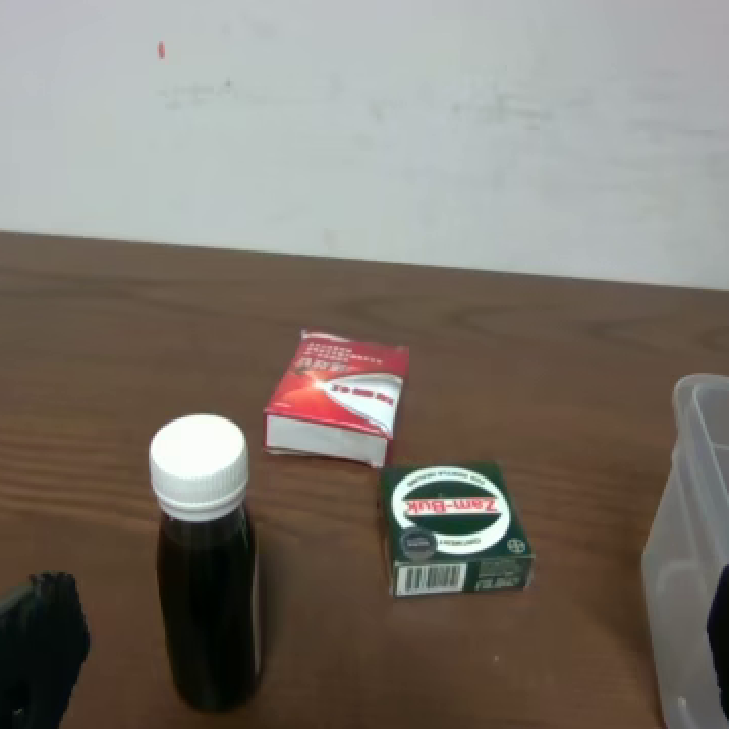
Input: Is the gripper's horizontal pixel coordinate smaller or larger than the bottle at (206, 558)'s, when x is measured from the right edge of the camera image?
Output: smaller
Input: If a crop mistakenly cut the bottle at (206, 558) out of the photo, which half was kept, right or left?
Output: right
